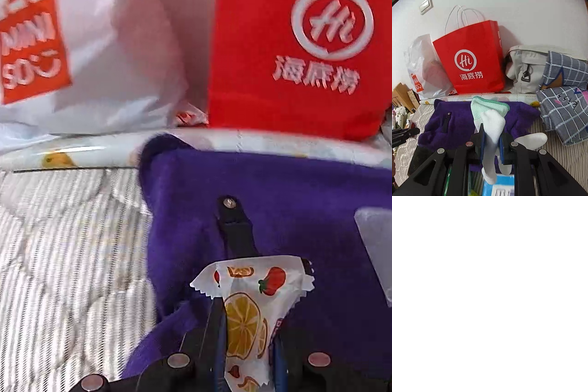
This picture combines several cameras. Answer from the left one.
**Calculate the distance from the white Miniso plastic bag @ (67, 30) to the purple fleece garment @ (310, 228).**
10.8 in.

**Calculate the distance from the red paper bag @ (319, 35) to the spot at pixel (236, 148).**
5.7 in.

**Calculate the distance from the white fruit-print snack packet @ (251, 306) to the spot at pixel (262, 157).**
7.2 in.

**Calculate the distance from the spot at pixel (59, 268) to the spot at pixel (212, 19).**
11.9 in.

**Calculate the distance from the spot at pixel (298, 186) to the spot at pixel (280, 336).**
8.0 in.

**Camera distance of the white Miniso plastic bag @ (67, 30)?**
7.2 in.

**Between the spot at pixel (280, 336) and the red paper bag @ (319, 35), which is further from where the shot was taken?**
The red paper bag @ (319, 35).

**Say whether the white fruit-print snack packet @ (251, 306) is located less than 7 in from the camera that shot this.**
Yep.

